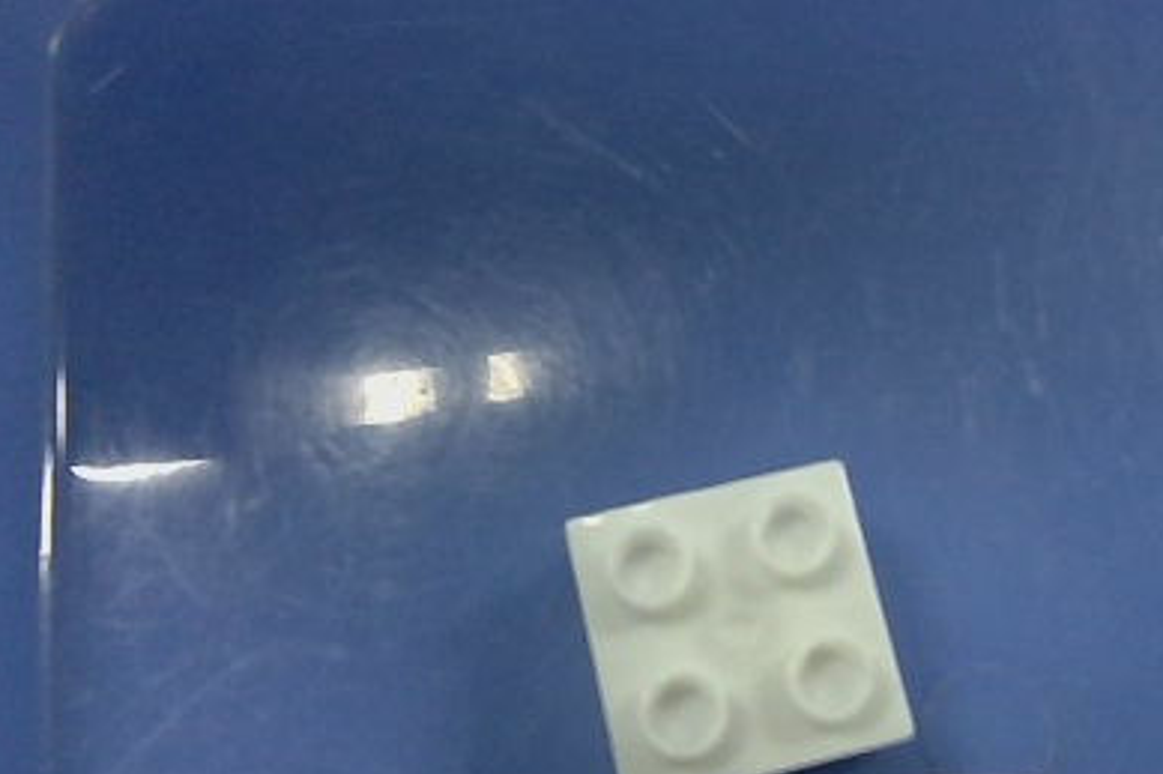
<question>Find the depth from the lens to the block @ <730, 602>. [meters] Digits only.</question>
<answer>0.152</answer>
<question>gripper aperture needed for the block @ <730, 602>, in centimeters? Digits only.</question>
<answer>3.1</answer>
